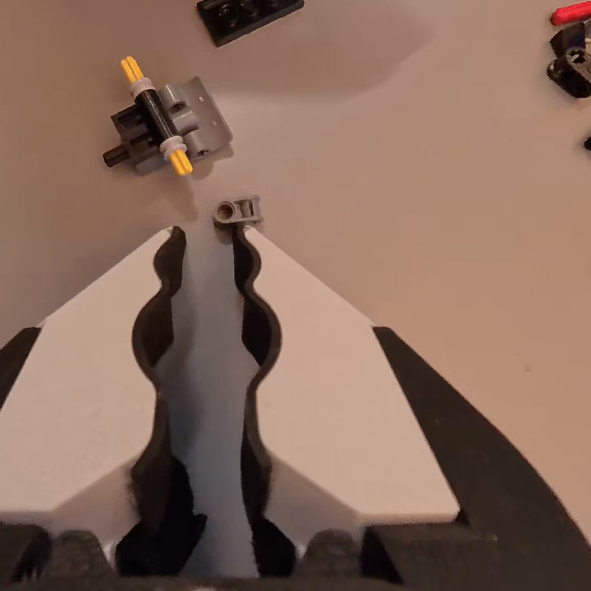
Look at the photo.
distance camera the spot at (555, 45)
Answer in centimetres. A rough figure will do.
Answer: 17 centimetres.
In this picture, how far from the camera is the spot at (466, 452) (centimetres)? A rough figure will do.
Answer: 8 centimetres.
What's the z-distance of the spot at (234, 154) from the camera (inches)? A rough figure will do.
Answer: 6 inches.
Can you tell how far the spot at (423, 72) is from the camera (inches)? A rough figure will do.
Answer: 7 inches.
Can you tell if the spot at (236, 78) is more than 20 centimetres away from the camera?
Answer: No.
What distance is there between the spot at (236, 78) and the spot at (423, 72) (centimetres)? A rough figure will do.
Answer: 6 centimetres.
